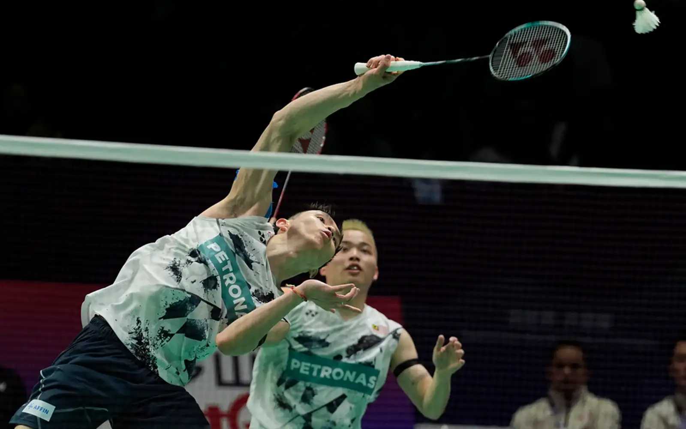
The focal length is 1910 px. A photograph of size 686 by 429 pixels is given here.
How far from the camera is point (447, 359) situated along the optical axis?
9.95 metres

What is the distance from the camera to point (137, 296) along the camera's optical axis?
26.2ft

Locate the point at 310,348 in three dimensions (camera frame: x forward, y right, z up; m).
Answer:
(10.42, -0.18, -0.73)

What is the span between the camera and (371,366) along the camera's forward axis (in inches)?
414

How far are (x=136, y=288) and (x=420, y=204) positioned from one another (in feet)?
16.7

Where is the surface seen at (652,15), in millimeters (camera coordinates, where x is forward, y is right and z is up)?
(9680, 1566, 1007)

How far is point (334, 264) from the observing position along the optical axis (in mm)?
11016

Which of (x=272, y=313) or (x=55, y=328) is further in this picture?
(x=55, y=328)

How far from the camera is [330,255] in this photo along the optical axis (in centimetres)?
895

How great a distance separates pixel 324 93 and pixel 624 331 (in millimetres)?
4534

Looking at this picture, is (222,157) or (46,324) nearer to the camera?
(222,157)

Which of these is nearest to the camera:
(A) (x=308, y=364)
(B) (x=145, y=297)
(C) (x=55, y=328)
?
(B) (x=145, y=297)

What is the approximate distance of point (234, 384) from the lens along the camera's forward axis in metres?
12.7

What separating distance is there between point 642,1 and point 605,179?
1.09 m

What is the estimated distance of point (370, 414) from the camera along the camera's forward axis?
12820mm

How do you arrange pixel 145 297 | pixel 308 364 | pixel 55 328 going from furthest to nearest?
pixel 55 328
pixel 308 364
pixel 145 297

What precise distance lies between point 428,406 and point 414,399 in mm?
282

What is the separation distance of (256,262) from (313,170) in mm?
482

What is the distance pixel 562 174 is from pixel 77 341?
237 centimetres

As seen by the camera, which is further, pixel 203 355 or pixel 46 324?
pixel 46 324

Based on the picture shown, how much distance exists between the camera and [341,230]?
10266 millimetres

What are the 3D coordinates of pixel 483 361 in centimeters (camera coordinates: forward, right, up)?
(1259, 92, -96)

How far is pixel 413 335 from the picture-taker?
12.8 meters
